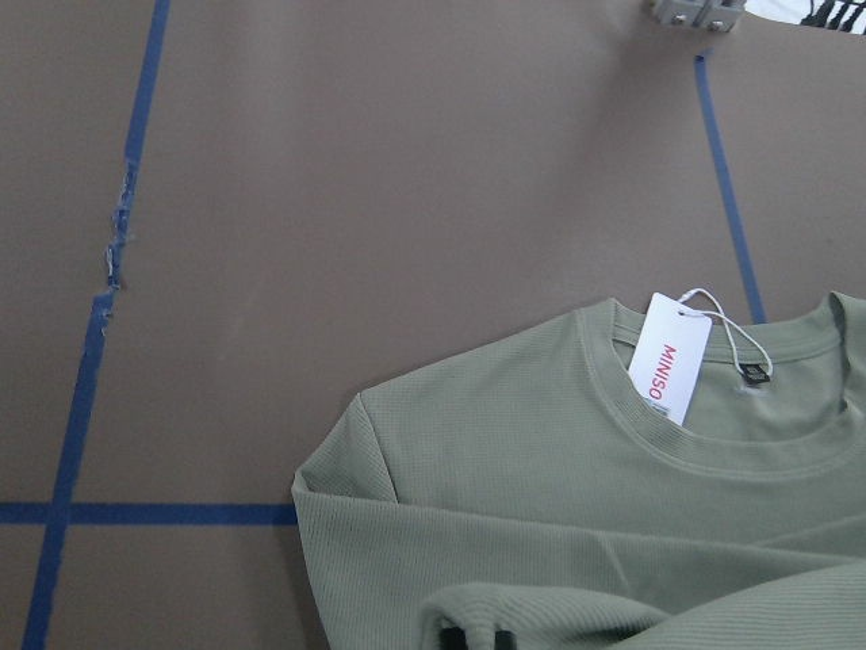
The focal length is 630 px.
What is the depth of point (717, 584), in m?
0.335
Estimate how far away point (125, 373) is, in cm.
32.9
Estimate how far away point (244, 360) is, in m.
0.342
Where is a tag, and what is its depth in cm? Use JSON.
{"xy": [671, 344], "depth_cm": 38.7}
